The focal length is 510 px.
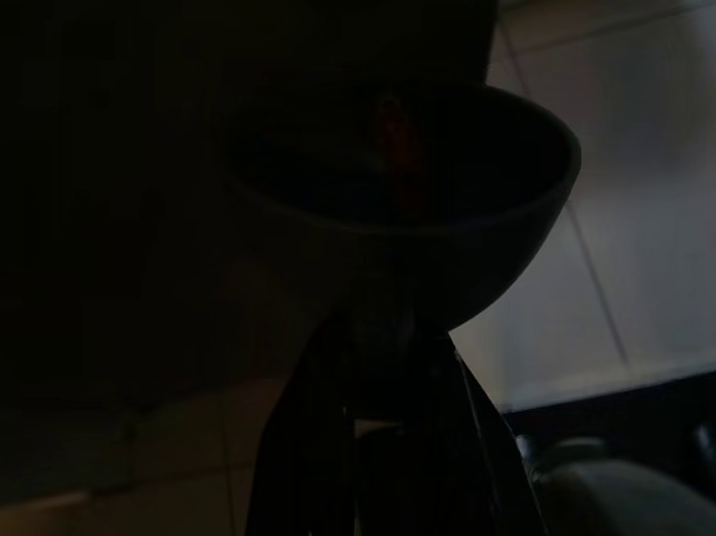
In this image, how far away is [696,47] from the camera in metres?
0.826

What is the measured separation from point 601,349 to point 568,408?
0.291 ft

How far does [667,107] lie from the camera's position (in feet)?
2.627

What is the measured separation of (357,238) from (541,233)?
4.3cm

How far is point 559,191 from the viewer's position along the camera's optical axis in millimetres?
106

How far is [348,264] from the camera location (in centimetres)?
9.4

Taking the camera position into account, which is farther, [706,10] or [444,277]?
[706,10]

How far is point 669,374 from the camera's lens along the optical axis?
24.96 inches

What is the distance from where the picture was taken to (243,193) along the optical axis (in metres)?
0.101

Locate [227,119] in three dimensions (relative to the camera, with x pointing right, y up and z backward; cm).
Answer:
(-3.9, 4.4, -15.1)

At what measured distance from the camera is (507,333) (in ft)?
2.196

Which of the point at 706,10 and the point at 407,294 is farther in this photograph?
the point at 706,10

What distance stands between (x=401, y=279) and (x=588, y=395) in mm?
627

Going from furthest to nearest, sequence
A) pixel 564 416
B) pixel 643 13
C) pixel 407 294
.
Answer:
pixel 643 13 → pixel 564 416 → pixel 407 294

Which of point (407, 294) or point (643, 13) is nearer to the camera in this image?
point (407, 294)

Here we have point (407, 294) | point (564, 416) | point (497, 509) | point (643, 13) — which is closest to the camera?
point (497, 509)

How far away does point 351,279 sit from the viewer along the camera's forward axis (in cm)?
9.6

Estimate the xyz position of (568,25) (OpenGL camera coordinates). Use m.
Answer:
(0.343, 0.396, -0.842)

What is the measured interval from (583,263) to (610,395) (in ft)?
0.578

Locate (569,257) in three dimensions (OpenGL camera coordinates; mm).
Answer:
(288, 14, -699)

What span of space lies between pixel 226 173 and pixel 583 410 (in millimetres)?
634

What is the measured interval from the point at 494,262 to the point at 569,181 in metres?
0.027

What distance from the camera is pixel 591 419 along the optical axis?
2.045 feet
